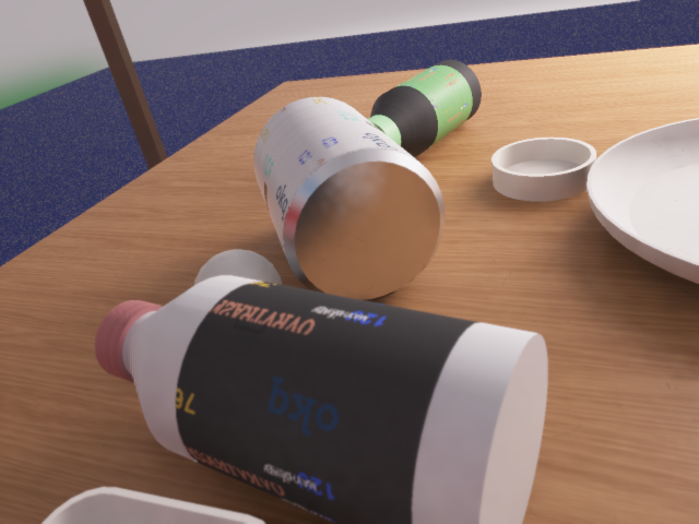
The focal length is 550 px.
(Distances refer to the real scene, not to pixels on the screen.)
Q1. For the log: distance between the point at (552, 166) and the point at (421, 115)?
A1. 3.6 in

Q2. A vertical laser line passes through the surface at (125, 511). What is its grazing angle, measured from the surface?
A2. 0 deg

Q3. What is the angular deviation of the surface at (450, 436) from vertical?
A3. 54 deg

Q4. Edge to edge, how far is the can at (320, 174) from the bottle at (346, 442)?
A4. 1.2 in

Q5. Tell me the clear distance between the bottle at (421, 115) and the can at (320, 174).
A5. 1.2 in

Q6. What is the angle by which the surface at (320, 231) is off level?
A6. 90 deg

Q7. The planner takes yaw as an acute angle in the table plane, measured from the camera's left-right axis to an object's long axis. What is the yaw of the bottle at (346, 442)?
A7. 30 deg

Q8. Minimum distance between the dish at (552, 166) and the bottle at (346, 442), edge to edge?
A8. 6.6 in

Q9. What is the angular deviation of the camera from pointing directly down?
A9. 59 deg

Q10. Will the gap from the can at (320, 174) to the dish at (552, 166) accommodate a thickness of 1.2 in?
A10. yes

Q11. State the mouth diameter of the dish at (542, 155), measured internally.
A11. 2.1 in

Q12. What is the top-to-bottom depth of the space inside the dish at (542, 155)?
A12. 0.5 in

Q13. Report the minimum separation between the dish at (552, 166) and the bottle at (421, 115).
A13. 2.1 in

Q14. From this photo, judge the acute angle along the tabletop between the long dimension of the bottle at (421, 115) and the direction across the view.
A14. 52 deg

